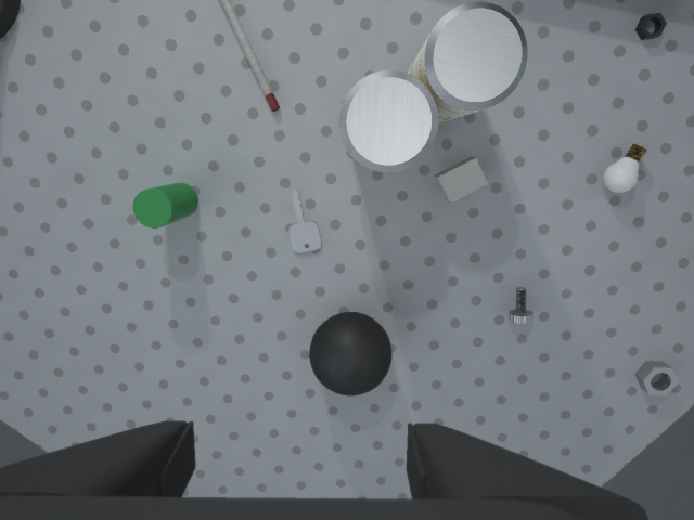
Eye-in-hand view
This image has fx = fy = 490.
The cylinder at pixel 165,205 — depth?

35.2 centimeters

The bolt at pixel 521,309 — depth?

40.7 centimeters

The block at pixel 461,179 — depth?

37.7 centimeters

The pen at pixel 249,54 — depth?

37.5 centimeters

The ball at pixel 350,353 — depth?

36.6 centimeters

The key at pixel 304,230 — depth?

40.8 centimeters

